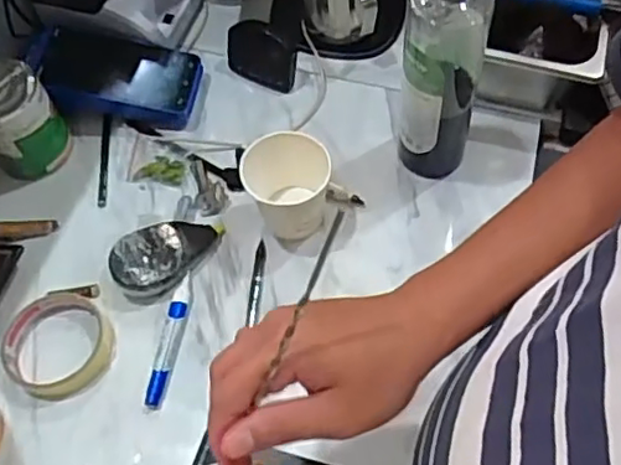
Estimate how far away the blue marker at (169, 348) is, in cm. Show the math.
Edge pixels: (181, 301), (151, 409)
Real size across the view ≈ 9.7 cm
Size in the image = √((181 − 151)² + (409 − 301)²) = 112 px
Focal length ≈ 710 px
Depth = focal length × real size / size in the image = 710 × 9.7 / 112 = 61.5 cm
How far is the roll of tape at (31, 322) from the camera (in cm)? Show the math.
Edge pixels: (0, 345), (115, 345)
Real size across the view ≈ 9.8 cm
Size in the image = 115 − 0 = 115 px
Depth = focal length × real size / size in the image = 710 × 9.8 / 115 = 60.5 cm
